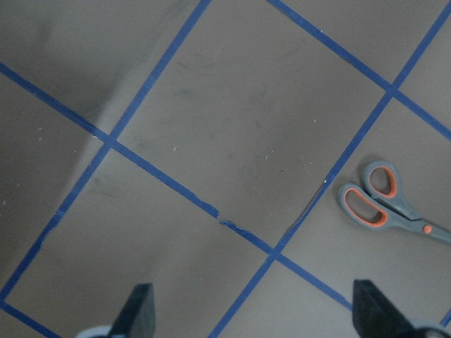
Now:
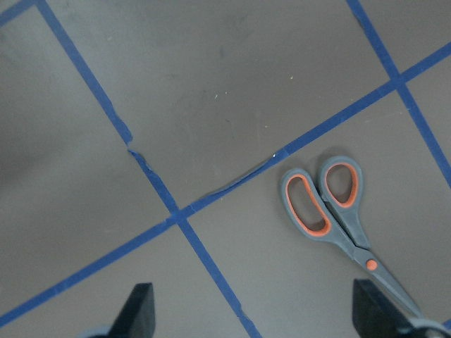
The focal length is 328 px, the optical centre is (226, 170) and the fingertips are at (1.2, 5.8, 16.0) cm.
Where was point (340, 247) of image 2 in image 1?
[400, 227]
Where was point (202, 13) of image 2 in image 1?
[232, 103]
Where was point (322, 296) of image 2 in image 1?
[401, 266]
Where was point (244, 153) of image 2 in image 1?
[302, 188]
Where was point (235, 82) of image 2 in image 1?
[276, 141]
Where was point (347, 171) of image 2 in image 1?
[382, 171]
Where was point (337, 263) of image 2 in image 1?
[401, 238]
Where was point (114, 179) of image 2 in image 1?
[217, 246]
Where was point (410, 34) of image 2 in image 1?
[387, 53]
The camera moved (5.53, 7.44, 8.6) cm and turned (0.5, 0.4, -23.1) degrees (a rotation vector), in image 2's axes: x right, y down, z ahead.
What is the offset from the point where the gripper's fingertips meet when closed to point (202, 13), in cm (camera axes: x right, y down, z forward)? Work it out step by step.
Match in image 1: (232, 103)
Lens distortion: small
With the camera's turn undone = (232, 103) rotated by (-0.5, -0.4, 23.1) degrees = (255, 113)
Parallax in y = 113 − 13 = 100 px
Pixels from centre = 113 − 170 = -57 px
Depth = (focal length × move down − pixels from centre × move ahead) / parallax = (328 × 7.44 − (-57) × 8.6) / 100 = (2440.32 − (-490.2)) / 100 = 2930.52 / 100 = 29.3 cm
Right of the camera = (x − centre x) × depth / focal length = (202 − 226) × 29.3 / 328 = -2.1 cm
Down from the camera = (y − centre y) × depth / focal length = (13 − 170) × 29.3 / 328 = -14.0 cm
From the fingertips = (right, down, depth) − fingertips = (-2.1, -14.0, 29.3) − (1.2, 5.8, 16.0) = (-3.3, -19.8, 13.3) cm
If I closed now, would that point be between the fingertips? no
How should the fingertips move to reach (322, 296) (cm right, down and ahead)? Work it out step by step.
Match in image 1: (401, 266)
Lens distortion: small
With the camera's turn undone = (401, 266) rotated by (-0.5, -0.4, 23.1) degrees = (347, 329)
Parallax in y = 329 − 296 = 33 px
Pixels from centre = 329 − 170 = 159 px
Depth = (focal length × move down − pixels from centre × move ahead) / parallax = (328 × 7.44 − 159 × 8.6) / 33 = (2440.32 − 1367.4) / 33 = 1072.92 / 33 = 32.5 cm
Right of the camera = (x − centre x) × depth / focal length = (322 − 226) × 32.5 / 328 = 9.5 cm
Down from the camera = (y − centre y) × depth / focal length = (296 − 170) × 32.5 / 328 = 12.5 cm
From the fingertips = (right, down, depth) − fingertips = (9.5, 12.5, 32.5) − (1.2, 5.8, 16.0) = (8.3, 6.7, 16.5) cm
If I closed now, would that point be between the fingertips? no
